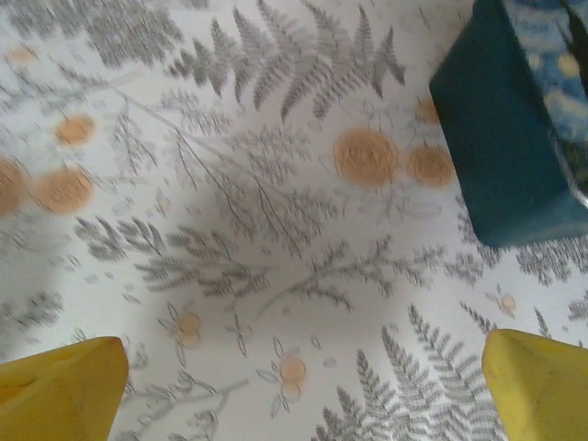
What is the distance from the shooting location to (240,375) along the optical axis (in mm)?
179

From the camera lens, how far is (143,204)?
201mm

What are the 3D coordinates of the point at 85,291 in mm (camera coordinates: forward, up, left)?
(185, -37, 110)

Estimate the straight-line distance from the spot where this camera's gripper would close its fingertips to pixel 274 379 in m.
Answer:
0.098

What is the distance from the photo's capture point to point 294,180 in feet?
0.696

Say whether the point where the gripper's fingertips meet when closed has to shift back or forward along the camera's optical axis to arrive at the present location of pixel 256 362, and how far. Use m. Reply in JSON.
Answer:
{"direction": "forward", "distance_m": 0.087}

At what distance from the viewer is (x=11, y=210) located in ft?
0.640

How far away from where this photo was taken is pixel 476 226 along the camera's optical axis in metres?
0.208

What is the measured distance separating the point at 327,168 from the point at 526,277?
0.431 feet

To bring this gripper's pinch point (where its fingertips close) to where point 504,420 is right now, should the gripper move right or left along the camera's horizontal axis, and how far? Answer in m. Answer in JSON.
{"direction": "right", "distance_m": 0.049}

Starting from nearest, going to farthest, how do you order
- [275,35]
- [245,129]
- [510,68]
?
[510,68]
[245,129]
[275,35]

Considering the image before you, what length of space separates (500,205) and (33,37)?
0.301m

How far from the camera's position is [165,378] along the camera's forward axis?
0.176m

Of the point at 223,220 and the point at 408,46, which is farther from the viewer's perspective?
the point at 408,46

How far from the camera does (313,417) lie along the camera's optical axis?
6.90 inches

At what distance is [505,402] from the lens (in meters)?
0.086

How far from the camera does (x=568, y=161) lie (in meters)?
0.142

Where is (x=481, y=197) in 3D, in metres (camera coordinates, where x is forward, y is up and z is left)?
(0.199, 0.013, -0.103)

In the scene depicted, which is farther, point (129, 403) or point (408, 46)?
point (408, 46)

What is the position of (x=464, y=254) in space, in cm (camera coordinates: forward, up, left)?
(20.6, -2.0, -9.7)

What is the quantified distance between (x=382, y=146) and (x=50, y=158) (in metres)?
0.198

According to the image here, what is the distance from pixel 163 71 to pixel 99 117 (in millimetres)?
49

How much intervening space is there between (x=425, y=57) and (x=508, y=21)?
87 mm

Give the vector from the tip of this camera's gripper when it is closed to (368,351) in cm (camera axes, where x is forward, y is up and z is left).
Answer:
(9.3, -3.4, -3.6)

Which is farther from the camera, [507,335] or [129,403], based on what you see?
[129,403]

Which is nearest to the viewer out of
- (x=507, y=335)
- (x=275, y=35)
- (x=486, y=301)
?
(x=507, y=335)

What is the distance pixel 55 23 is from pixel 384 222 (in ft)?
0.818
